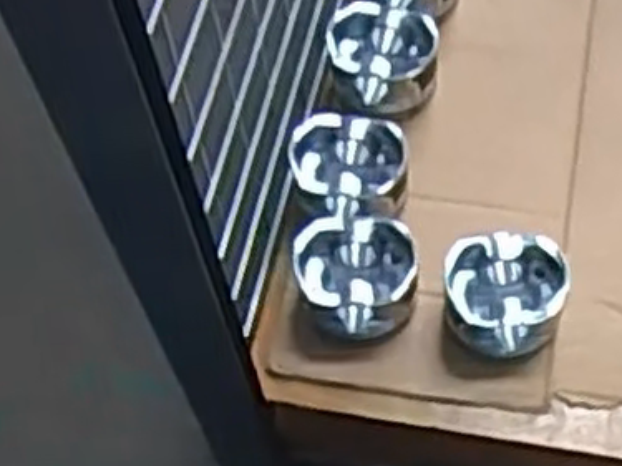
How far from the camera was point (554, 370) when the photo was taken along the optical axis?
821 millimetres

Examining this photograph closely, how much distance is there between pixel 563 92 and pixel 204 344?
45.4 centimetres

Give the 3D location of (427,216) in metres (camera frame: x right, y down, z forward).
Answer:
(0.088, -0.013, 0.899)

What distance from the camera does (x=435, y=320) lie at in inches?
33.45

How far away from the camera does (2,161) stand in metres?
1.327

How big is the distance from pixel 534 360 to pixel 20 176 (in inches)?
27.89

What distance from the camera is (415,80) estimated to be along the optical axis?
934 millimetres

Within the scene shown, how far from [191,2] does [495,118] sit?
38.0 centimetres

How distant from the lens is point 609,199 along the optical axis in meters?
0.918

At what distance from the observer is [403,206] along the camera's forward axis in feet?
2.885

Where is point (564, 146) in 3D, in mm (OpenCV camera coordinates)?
(207, -71, 953)

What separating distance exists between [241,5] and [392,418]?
30.0 cm

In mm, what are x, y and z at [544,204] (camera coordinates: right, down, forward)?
(183, -22, 912)

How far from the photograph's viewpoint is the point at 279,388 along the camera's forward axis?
0.849 meters

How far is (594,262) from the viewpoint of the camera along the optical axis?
2.892ft

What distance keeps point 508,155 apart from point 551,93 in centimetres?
7.7

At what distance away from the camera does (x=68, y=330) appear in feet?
4.653

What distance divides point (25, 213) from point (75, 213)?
0.054 metres
